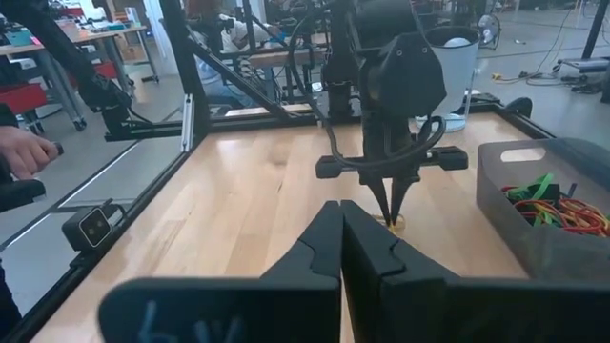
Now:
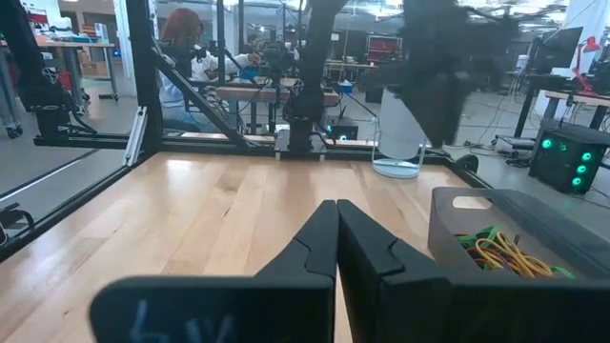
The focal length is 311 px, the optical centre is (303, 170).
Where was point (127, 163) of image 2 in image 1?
[184, 149]
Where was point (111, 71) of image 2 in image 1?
[147, 54]
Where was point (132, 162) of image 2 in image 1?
[188, 147]
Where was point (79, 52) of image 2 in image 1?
[116, 39]
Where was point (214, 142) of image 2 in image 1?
[257, 118]
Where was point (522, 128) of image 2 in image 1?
[593, 46]
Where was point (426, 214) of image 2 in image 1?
[474, 170]
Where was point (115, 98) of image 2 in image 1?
[156, 79]
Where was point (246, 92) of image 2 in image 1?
[279, 57]
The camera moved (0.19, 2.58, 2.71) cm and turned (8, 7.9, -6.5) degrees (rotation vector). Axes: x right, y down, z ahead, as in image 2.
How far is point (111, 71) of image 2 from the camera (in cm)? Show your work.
Same point in image 1: (147, 54)
Lens distortion: small
Without the rotation = (147, 54) rotated by (-8, -7.9, 6.5) degrees = (111, 75)
Shift in y = 75 - 71 = 4 px, too small to triangulate
Depth by eye ~ 401.8 cm
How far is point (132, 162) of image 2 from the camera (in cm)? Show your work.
Same point in image 1: (188, 147)
Lens distortion: small
Without the rotation = (188, 147) rotated by (-8, -7.9, 6.5) degrees = (138, 174)
Shift in y = 174 - 162 = 12 px
Pixels from centre = 174 - 170 = 4 px
Depth = (focal length * move down - pixels from centre * move ahead) / shift = (311 * 2.58 - 4 * 2.71) / 12 = (802.38 - 10.84) / 12 = 791.54 / 12 = 66.0 cm
